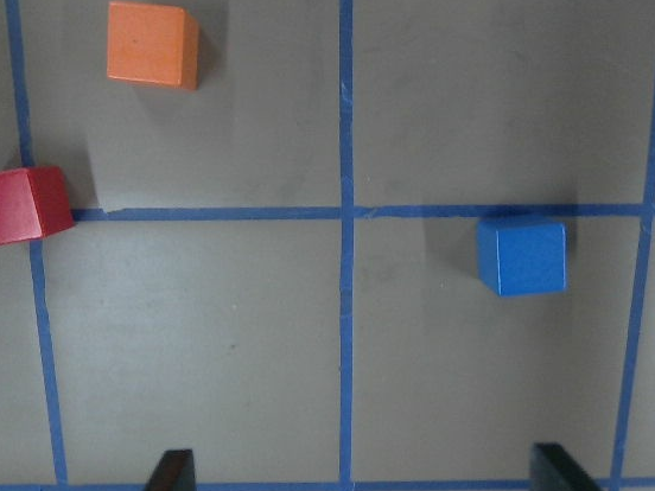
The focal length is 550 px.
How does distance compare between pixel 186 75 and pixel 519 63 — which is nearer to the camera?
pixel 186 75

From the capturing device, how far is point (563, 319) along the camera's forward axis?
453mm

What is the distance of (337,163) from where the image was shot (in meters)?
0.425

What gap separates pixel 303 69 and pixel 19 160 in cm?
22.7

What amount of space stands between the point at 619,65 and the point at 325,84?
220 mm

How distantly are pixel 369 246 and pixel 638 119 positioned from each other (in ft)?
0.739

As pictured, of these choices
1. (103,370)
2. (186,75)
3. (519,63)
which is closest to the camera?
(186,75)

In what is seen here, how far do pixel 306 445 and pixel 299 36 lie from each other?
33.0 centimetres

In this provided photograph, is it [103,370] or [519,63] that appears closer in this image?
[519,63]

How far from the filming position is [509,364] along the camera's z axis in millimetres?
459

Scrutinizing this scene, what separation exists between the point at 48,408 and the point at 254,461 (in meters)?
0.179

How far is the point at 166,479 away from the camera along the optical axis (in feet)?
0.414

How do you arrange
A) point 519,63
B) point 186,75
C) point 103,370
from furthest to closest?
point 103,370 > point 519,63 > point 186,75

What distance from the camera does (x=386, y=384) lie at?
45.9 centimetres

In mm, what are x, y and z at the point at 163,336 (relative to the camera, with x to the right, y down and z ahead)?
(-134, 74, 446)

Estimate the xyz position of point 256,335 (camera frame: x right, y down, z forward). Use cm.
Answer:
(-5.8, 7.3, 44.8)

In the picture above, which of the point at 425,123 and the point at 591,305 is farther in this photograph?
the point at 591,305

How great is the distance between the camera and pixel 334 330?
44.9 centimetres

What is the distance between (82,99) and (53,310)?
16.8 cm

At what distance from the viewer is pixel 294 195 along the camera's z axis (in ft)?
1.405

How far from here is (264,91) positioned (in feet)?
1.357

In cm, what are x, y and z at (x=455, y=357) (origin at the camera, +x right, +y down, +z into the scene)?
(10.5, 9.3, 45.6)

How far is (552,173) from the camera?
0.430 m
